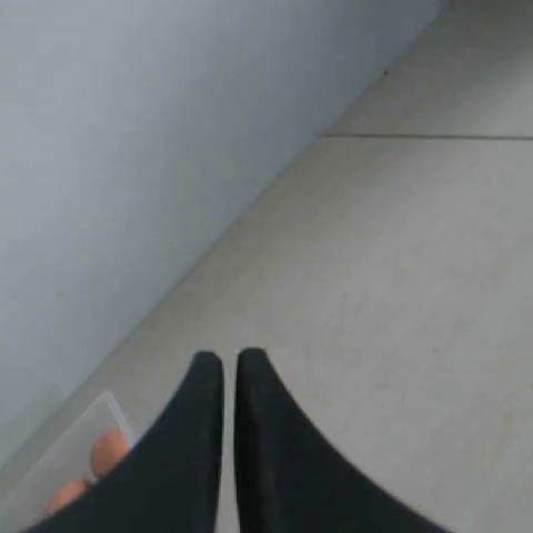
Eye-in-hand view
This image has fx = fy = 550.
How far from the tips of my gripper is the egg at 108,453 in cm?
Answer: Approximately 38.2 cm
